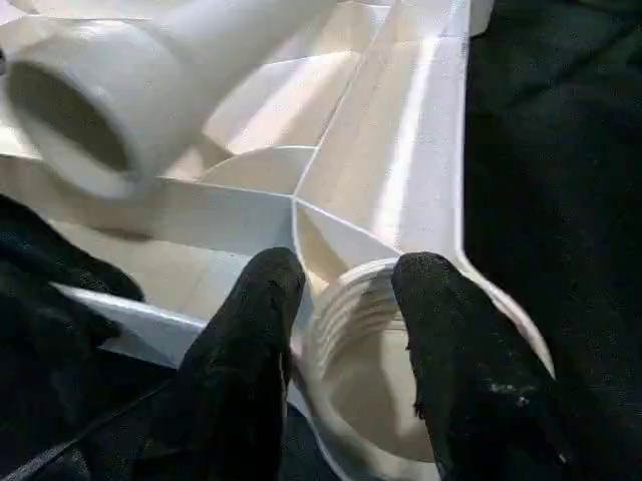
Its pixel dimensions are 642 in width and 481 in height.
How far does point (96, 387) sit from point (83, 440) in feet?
0.061

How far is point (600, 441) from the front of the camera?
122mm

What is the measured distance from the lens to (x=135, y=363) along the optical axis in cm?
15.0

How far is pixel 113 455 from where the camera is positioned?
128mm

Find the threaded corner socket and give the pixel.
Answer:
(361, 342)

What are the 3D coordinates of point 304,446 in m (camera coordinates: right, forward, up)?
(-0.005, 0.124, -0.064)

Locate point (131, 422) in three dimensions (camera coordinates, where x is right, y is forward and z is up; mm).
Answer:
(-65, 135, -62)

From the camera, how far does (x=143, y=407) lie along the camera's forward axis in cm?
13.9

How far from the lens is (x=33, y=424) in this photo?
0.136 metres

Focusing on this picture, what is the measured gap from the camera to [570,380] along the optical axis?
0.135 metres

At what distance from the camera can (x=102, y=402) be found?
0.462 ft

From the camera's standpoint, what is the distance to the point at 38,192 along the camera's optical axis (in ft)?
0.635
